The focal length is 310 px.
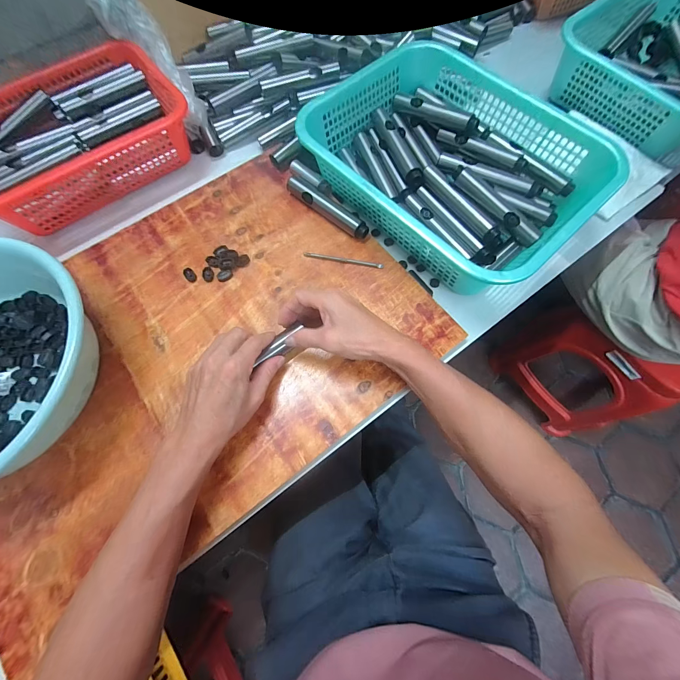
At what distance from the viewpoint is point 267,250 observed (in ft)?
1.523

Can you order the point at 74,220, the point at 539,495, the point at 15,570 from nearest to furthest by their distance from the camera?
the point at 539,495 → the point at 15,570 → the point at 74,220

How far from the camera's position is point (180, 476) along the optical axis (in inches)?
11.69

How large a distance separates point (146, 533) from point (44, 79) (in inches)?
27.75

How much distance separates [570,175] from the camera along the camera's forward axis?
1.479ft

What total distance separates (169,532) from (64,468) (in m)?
0.182

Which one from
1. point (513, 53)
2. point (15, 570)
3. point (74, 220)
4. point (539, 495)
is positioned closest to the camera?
point (539, 495)

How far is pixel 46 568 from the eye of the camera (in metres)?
0.328

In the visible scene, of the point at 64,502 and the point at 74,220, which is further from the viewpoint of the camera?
the point at 74,220

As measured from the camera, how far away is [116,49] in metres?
0.513

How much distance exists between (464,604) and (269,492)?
0.279 meters

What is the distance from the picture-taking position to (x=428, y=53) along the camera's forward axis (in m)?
0.483

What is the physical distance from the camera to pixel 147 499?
0.286 metres

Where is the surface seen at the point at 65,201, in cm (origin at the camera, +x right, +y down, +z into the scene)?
(-40.8, -20.5, 45.6)

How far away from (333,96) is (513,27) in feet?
1.754

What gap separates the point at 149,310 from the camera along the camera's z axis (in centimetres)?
43.1

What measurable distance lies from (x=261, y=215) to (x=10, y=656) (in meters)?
0.575

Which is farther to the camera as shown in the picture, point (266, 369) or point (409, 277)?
point (409, 277)

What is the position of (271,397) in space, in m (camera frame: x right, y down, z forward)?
(-0.087, 0.073, 0.391)

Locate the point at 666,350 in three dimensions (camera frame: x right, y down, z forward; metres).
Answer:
(0.591, 0.019, 0.556)

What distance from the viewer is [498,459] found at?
31.0 cm

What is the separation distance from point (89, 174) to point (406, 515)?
719 mm
